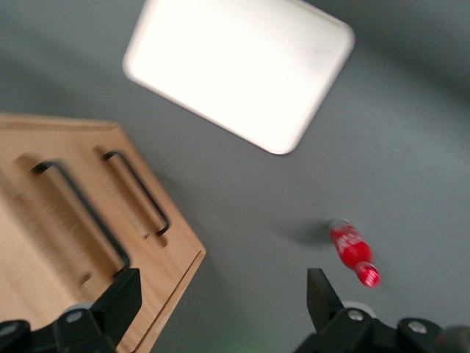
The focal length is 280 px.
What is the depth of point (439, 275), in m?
0.576
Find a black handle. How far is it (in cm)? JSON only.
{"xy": [114, 152], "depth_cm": 50.0}
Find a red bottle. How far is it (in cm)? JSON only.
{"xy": [355, 253], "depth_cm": 46.7}
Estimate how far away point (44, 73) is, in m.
0.609
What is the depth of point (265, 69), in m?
0.555
